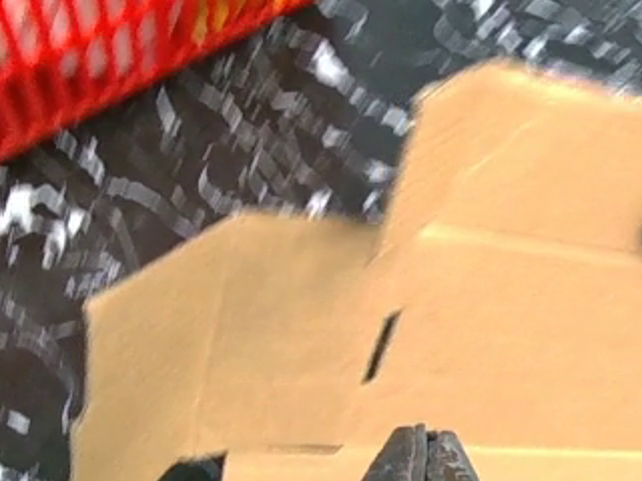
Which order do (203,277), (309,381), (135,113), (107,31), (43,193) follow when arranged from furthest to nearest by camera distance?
(135,113), (43,193), (107,31), (309,381), (203,277)

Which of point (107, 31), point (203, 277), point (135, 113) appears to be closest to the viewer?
point (203, 277)

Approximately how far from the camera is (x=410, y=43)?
506 mm

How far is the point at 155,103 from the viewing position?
1.535ft

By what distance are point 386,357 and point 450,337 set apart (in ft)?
0.069

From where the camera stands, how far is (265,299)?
8.56 inches

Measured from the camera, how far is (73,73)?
0.420 m

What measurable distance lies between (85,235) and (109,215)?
0.016 meters

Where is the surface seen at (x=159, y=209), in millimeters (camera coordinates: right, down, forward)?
(-83, -15, 433)

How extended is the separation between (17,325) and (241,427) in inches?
7.53

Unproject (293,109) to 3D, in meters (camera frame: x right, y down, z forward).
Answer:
(-0.014, -0.075, 0.473)

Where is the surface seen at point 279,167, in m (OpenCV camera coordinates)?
(-0.021, -0.040, 0.452)

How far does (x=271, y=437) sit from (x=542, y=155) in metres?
0.122

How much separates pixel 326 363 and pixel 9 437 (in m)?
0.199

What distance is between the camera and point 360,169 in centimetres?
45.5

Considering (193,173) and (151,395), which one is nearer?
(151,395)

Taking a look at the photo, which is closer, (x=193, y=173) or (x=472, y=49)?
(x=193, y=173)

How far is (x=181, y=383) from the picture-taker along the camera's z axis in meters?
0.220

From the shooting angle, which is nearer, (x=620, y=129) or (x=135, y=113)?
(x=620, y=129)

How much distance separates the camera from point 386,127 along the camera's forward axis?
471mm

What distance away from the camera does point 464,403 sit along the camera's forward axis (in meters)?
0.260

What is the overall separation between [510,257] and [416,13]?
327 millimetres

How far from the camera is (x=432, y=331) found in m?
0.239
